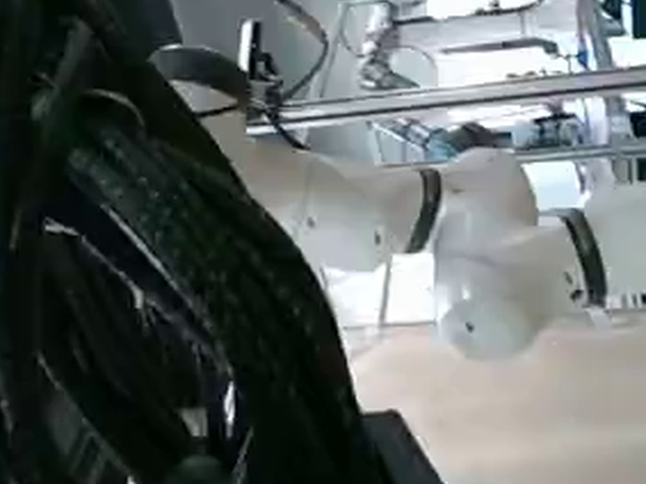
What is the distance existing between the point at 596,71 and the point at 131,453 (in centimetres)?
149.9

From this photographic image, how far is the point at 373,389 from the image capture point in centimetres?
187.6

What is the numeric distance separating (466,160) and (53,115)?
29.10 inches

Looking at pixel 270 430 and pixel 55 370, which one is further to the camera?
pixel 55 370

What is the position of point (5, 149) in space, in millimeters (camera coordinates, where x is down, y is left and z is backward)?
(-14, 47, -135)

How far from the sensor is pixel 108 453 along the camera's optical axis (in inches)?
6.22

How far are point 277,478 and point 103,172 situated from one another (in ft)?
0.168

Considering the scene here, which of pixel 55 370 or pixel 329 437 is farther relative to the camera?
pixel 55 370

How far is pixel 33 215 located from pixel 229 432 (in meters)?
0.045

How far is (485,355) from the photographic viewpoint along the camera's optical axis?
0.838 meters

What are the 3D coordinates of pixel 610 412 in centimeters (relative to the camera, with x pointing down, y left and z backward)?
(31.6, -54.2, -166.8)

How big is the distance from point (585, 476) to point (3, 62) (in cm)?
159.9

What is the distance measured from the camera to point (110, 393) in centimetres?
16.1

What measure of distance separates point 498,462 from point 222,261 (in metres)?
1.617

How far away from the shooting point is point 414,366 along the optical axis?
1.891 m

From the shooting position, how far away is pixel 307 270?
5.33 inches

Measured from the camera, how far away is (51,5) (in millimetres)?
141

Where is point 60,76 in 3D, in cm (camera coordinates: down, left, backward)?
(-2.6, 4.0, -13.8)

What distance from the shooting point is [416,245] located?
803 millimetres

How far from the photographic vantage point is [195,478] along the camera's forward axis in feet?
0.480
